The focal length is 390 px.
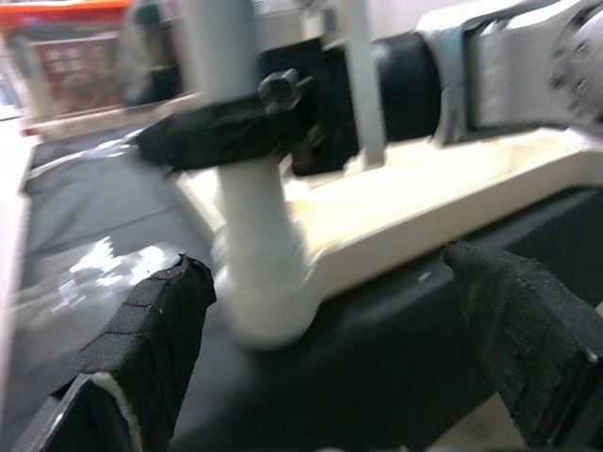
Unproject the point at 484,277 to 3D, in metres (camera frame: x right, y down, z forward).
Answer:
(0.040, 0.012, 0.088)

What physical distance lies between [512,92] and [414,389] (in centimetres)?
19.2

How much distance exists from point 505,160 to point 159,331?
16.74 inches

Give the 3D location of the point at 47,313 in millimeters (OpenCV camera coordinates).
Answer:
(-192, 67, 284)

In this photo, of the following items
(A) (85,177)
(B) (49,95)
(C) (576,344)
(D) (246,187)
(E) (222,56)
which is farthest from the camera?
(B) (49,95)

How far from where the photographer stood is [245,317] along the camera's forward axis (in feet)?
0.726

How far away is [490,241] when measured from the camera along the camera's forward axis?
0.296 meters

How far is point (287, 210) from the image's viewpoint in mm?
201

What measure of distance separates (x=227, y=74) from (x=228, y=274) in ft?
0.357

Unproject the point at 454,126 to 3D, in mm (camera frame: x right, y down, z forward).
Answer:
(66, -43, 175)

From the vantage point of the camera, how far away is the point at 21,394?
21.9cm

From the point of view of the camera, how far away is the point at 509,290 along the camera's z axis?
0.258 ft

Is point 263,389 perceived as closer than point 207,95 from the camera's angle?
No

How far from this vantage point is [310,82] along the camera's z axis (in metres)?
0.153

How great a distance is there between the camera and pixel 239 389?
0.689ft

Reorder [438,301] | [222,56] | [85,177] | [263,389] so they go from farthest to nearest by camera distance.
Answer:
[85,177] > [438,301] > [263,389] > [222,56]

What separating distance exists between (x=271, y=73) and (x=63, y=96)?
1203 mm

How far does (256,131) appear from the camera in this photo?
14.9cm

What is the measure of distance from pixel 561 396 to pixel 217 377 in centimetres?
19.0

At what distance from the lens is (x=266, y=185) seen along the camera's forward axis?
0.181m

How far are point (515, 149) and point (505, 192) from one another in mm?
121

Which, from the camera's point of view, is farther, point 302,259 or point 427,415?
point 427,415
